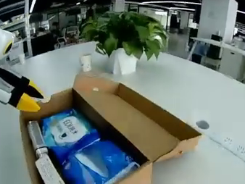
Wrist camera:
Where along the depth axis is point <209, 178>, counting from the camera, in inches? 8.9 inches.
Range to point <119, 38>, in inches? 23.7 inches.
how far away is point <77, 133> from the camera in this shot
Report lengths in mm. 308 millimeters.
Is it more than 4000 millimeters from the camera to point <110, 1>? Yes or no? Yes.
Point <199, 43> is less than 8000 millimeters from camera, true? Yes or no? Yes.
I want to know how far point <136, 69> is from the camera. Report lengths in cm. 77.9 centimeters.
